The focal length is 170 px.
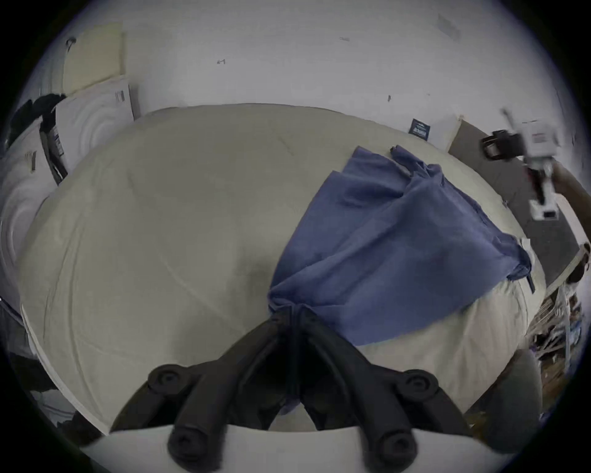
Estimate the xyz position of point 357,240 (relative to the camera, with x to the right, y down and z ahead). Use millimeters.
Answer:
(63, 3, 171)

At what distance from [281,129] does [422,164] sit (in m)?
0.348

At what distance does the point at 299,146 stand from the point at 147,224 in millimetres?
298

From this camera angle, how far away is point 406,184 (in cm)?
25.7

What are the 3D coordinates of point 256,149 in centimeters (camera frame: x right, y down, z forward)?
(-7.2, -16.0, 28.9)

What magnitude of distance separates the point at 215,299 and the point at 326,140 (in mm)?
396

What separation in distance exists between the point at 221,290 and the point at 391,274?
0.521 feet

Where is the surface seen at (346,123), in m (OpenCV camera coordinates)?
(0.205, -0.461, 0.590)

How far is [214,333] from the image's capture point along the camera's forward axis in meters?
0.111

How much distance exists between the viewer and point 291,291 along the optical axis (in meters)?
0.134

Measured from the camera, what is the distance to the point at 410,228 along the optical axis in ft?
0.621

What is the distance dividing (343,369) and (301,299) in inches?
3.17

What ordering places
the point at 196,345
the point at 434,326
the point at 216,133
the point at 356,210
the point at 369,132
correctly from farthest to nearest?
the point at 369,132 > the point at 216,133 > the point at 356,210 > the point at 434,326 > the point at 196,345

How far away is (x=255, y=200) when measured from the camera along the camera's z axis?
0.664 ft

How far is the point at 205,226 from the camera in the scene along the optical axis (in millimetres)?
169

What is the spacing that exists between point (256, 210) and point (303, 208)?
0.055 m

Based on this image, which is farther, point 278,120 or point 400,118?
point 400,118

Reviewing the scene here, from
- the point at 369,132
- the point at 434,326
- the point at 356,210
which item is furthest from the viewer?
the point at 369,132

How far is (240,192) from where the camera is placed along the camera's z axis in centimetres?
20.8

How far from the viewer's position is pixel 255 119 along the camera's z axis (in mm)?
441

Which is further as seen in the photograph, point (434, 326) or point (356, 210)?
point (356, 210)

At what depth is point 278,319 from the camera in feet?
0.308
